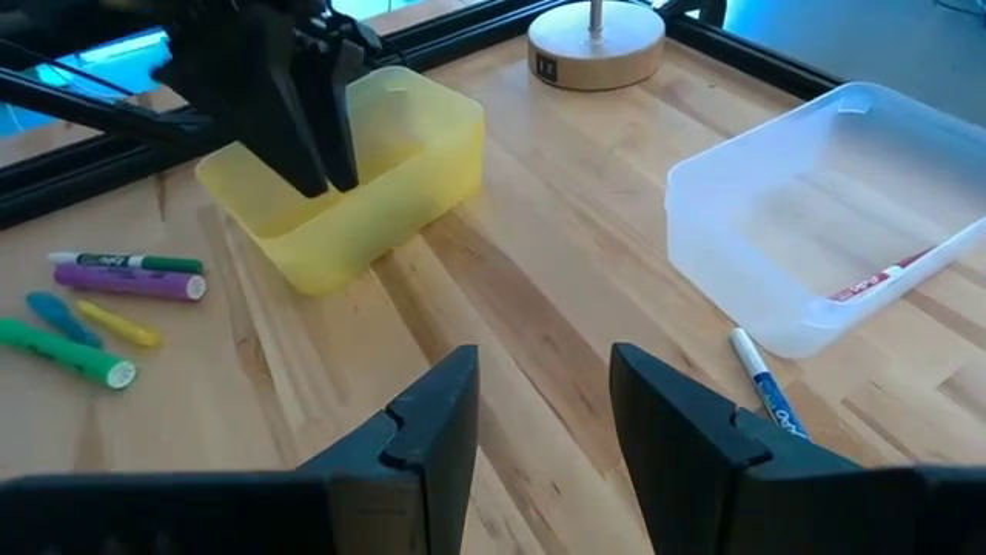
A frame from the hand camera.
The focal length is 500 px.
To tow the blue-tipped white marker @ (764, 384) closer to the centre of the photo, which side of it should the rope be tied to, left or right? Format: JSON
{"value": "left"}
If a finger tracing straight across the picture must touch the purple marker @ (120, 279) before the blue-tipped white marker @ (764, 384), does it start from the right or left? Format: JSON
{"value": "left"}
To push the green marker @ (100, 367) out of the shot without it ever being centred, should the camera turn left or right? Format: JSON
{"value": "right"}
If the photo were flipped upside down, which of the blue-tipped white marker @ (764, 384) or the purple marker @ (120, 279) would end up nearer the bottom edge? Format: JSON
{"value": "the purple marker"}
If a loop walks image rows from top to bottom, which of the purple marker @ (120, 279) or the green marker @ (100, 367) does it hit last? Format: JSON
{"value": "the green marker"}
